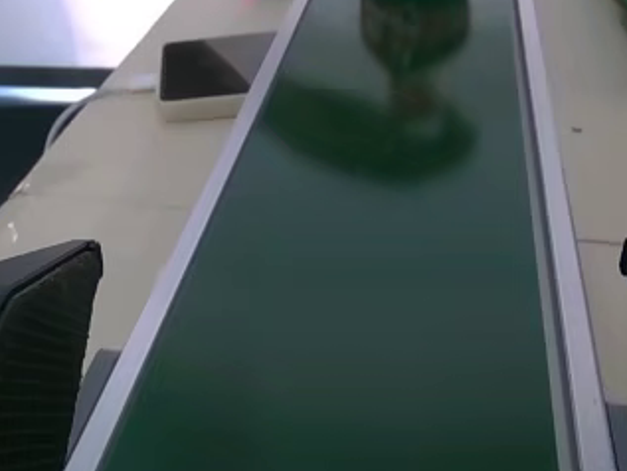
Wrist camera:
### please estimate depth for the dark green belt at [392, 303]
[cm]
17.9 cm

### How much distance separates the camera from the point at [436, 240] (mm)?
196 mm

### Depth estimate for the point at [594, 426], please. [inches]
5.9 in

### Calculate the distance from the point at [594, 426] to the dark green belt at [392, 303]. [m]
0.050 m

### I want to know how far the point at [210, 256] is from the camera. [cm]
19.7 cm

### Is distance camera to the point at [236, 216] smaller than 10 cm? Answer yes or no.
no

